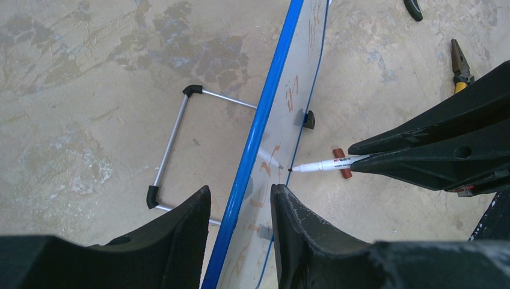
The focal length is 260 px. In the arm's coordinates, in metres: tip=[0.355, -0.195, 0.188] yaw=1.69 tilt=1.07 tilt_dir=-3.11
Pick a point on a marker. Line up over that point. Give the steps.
Marker: at (338, 164)
Where the gripper would land: (245, 189)
Gap right in the picture: about 0.089 m
Gap up in the picture: about 0.027 m
Picture right, in the arm's axes = (cos(yaw), sin(yaw)) = (cos(1.69), sin(1.69)) = (-0.119, 0.993)
Picture up, in the arm's axes = (-sin(yaw), cos(yaw)) = (-0.993, -0.119)
Move = gap right * picture right + gap up * picture up = 0.089 * (-0.119, 0.993) + 0.027 * (-0.993, -0.119) = (-0.037, 0.085) m
Target = tip + move = (0.355, -0.195) + (-0.037, 0.085) = (0.318, -0.110) m
Distance to move = sqrt((-0.037)^2 + 0.085^2) = 0.093 m
Lined up to begin with (within 0.02 m)? 0.093 >= 0.02, so no
